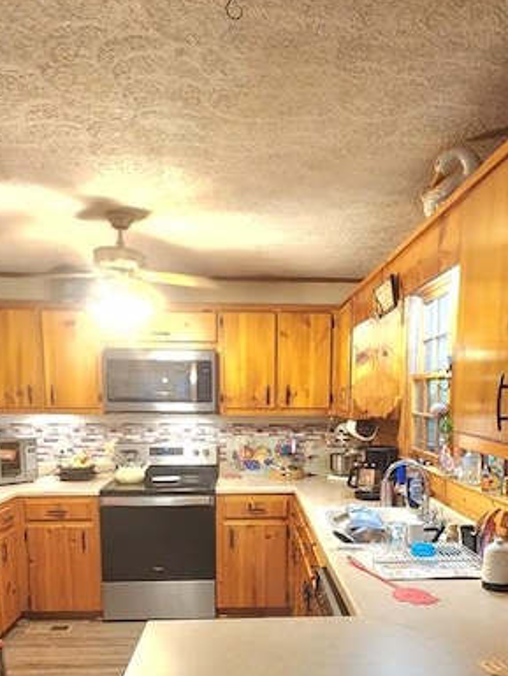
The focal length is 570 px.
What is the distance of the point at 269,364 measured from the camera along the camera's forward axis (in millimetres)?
4219

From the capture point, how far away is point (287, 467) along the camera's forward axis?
4.19 m

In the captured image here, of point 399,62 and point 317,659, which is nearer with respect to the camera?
point 317,659

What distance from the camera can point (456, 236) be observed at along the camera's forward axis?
6.36ft

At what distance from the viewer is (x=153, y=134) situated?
2158 millimetres

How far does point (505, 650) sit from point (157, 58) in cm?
174

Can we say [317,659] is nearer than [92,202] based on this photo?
Yes

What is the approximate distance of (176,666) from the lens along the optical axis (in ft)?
3.65

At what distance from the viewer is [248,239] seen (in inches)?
135

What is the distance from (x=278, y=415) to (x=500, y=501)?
2471 mm

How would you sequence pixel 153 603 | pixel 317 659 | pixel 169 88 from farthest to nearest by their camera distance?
1. pixel 153 603
2. pixel 169 88
3. pixel 317 659

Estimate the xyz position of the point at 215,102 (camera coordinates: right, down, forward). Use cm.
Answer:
(-11, -66, 195)

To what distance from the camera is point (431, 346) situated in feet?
9.38

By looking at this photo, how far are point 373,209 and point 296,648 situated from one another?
2197 mm

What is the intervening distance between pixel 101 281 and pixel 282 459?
6.34ft

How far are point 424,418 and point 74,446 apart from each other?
2739 mm

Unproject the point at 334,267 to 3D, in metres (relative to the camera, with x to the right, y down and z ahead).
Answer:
(0.56, -0.40, 4.09)

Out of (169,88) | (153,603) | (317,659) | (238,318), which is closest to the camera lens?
(317,659)

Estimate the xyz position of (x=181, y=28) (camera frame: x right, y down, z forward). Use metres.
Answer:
(-0.17, -0.70, 1.60)

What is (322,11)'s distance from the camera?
5.01 ft

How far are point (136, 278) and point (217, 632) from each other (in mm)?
2090

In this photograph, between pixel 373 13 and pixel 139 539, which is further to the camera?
pixel 139 539

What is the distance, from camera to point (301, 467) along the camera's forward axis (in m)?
4.29
